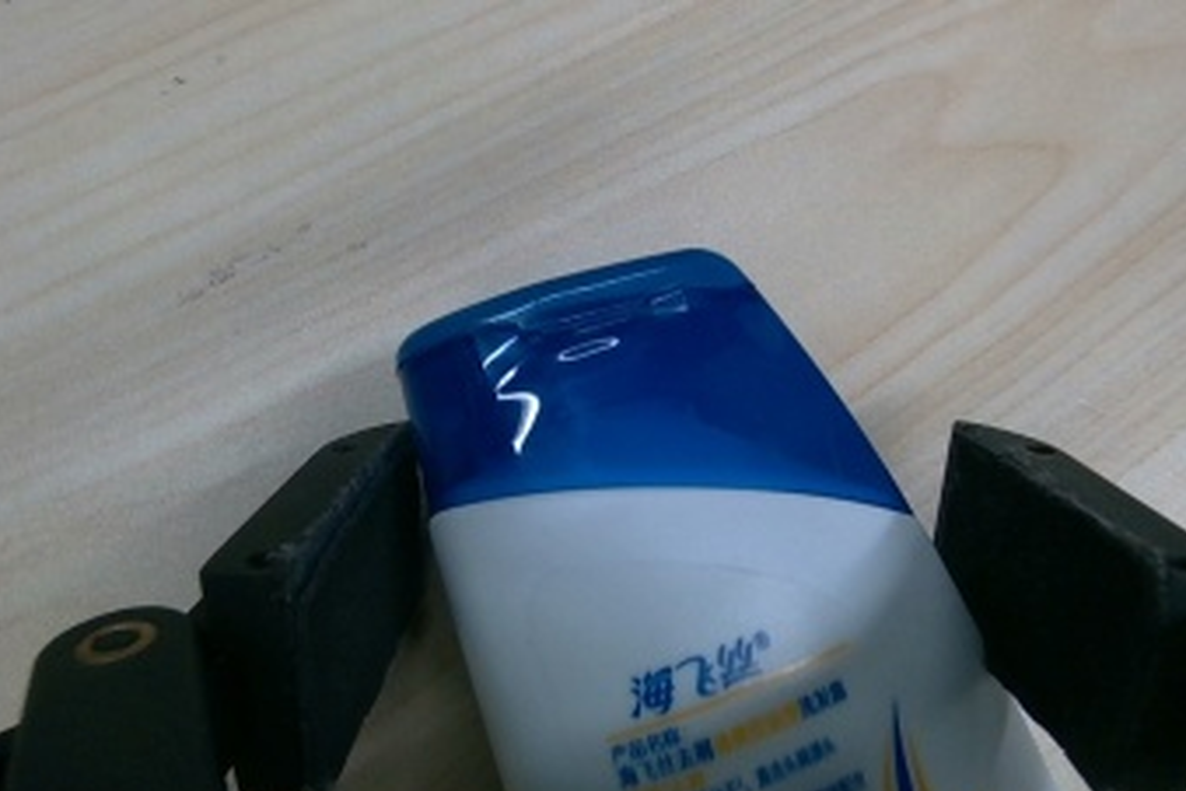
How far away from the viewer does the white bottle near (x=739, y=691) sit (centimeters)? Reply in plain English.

Roughly 7.0 centimetres from the viewpoint.

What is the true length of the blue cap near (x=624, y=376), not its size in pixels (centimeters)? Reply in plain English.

I'd guess 4.7 centimetres.

